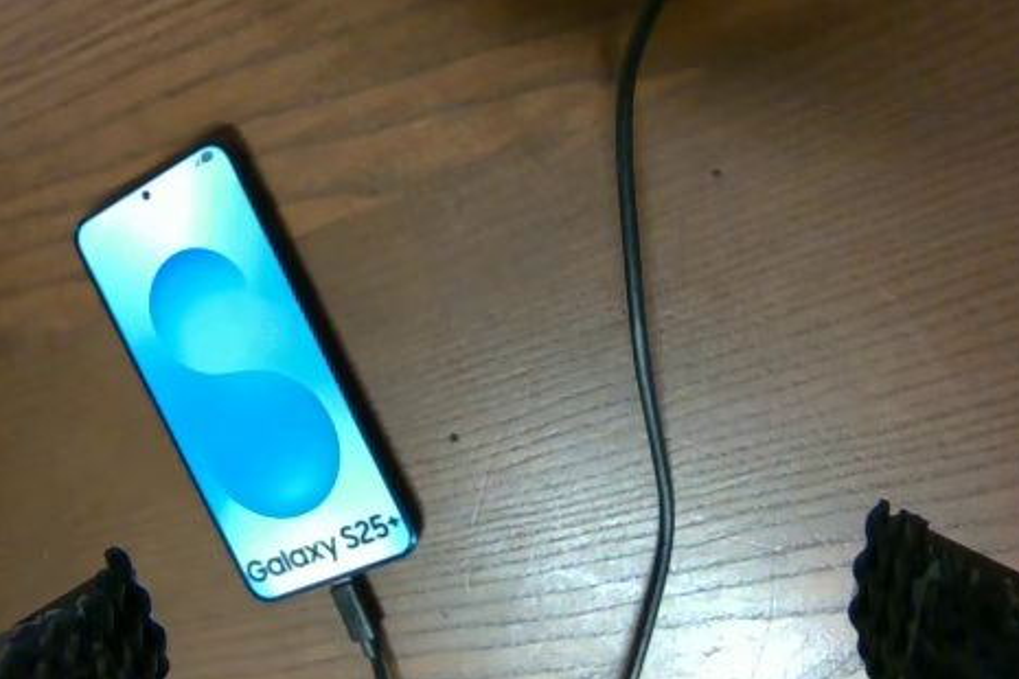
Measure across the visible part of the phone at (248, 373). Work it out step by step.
True span ≈ 15.6 cm
Edges: (150, 177), (349, 574)
Span in the image = √((349 − 150)² + (574 − 177)²) = 444 px
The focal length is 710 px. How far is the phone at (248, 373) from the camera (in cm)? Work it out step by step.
Distance = focal length × true span / span in the image = 710 × 15.6 / 444 = 24.9 cm
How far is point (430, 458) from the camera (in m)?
0.250
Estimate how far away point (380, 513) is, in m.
0.248
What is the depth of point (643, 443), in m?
0.233
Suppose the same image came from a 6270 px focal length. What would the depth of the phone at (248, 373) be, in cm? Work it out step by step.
Distance = focal length × true span / span in the image = 6270 × 15.6 / 444 = 220.3 cm
